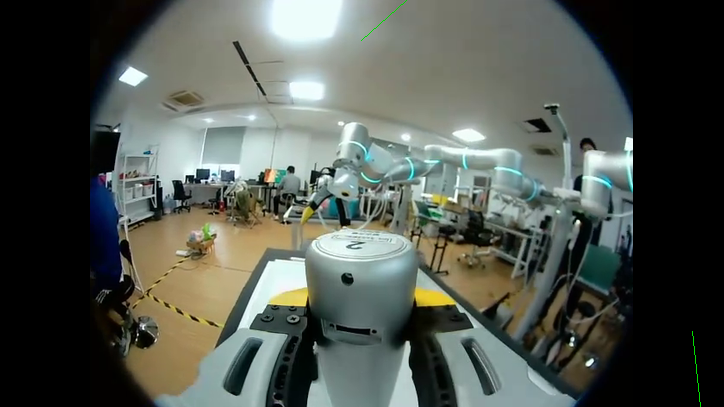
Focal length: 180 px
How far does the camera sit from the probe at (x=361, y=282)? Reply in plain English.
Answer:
The probe at (x=361, y=282) sits about 0.06 m away.
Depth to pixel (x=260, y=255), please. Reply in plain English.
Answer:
Estimated at 2.14 m.
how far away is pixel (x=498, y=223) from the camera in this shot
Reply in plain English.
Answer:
The camera is 2.66 m from pixel (x=498, y=223).
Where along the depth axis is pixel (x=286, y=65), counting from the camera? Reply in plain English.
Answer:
1.85 m or so.
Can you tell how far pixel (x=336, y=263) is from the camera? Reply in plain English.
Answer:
0.07 m or so.
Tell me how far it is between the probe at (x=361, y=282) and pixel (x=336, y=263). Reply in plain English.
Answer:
Straight line: 0.01 m.
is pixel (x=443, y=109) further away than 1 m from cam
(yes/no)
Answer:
yes
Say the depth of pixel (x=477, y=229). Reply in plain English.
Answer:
Close to 2.77 m.
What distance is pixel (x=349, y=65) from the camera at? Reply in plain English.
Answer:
That's 1.93 m.
